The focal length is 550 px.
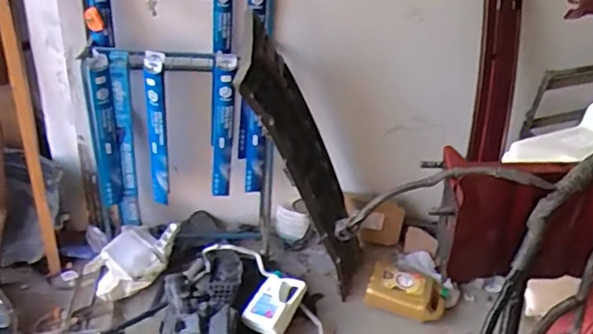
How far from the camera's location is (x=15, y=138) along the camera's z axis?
1928 millimetres

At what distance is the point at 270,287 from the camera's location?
1.888 m

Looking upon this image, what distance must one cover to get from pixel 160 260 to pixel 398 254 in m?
0.921

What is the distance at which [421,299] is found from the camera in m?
1.931

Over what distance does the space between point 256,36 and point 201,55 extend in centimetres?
26.8

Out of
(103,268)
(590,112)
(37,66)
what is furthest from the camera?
(103,268)

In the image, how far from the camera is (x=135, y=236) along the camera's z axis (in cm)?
195.9

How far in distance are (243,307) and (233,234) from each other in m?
0.445

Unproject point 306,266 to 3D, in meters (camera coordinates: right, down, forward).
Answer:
(0.040, 0.385, 2.144)

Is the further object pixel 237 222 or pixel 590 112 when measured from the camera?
pixel 237 222

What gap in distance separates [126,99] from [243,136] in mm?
403

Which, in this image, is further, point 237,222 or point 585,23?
point 237,222

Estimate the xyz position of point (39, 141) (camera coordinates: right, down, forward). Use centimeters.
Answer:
(-89.0, -8.9, 192.4)

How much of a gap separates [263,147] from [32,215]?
827 mm

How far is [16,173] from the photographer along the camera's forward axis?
195.8 cm

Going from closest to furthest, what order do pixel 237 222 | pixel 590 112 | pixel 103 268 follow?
pixel 590 112
pixel 103 268
pixel 237 222

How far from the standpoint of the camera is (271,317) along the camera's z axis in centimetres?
177.6

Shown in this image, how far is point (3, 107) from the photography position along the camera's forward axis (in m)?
1.858

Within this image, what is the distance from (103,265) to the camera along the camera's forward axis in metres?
1.873

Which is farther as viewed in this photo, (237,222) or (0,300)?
(237,222)

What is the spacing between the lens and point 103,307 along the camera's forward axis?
185.8 cm

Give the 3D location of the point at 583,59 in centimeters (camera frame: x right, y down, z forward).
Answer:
(101.1, -37.9, 192.3)

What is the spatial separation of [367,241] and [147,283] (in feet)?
2.995
